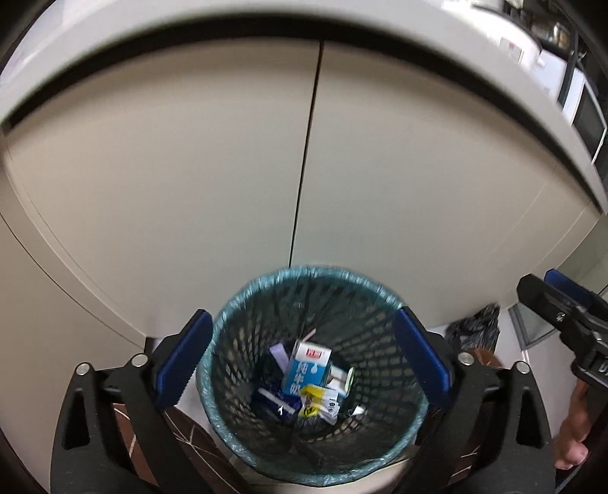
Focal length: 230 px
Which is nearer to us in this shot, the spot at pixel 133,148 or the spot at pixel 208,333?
The spot at pixel 208,333.
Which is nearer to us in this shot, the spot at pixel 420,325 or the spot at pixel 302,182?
The spot at pixel 420,325.
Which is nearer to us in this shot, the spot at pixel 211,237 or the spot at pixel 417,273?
The spot at pixel 211,237.
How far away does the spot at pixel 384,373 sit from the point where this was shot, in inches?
12.3 inches.
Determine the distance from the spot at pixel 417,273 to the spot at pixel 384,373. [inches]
6.7 inches.
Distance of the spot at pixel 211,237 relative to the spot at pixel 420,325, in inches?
9.2 inches.
